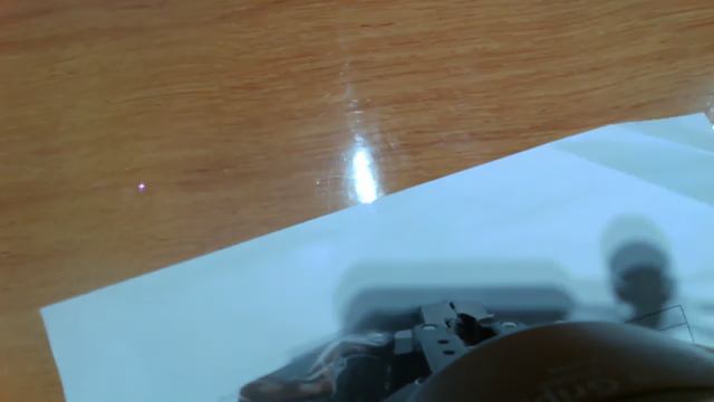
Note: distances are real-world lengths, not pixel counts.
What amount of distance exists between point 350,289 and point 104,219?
0.110 metres

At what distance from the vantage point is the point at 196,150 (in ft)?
0.721

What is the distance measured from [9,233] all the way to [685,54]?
0.995 feet

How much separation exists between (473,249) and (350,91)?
0.087 meters

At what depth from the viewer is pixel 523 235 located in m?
0.215

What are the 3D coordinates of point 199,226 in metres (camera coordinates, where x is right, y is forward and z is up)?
(-0.071, 0.217, -0.009)

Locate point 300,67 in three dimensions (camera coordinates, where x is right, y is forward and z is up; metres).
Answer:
(-0.028, 0.222, 0.060)

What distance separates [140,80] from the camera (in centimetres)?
22.2

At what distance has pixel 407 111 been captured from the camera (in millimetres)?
220

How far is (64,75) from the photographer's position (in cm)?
22.3

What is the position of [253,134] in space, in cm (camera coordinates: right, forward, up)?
(-4.8, 22.0, 3.0)

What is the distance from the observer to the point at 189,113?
0.725 feet

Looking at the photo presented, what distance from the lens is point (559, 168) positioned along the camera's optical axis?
21.7 cm

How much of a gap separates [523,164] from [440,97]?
4.6 cm

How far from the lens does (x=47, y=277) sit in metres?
0.216

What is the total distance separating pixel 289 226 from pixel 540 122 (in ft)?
0.385

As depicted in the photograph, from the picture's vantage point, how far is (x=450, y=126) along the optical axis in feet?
0.721

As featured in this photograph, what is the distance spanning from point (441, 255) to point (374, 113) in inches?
2.67
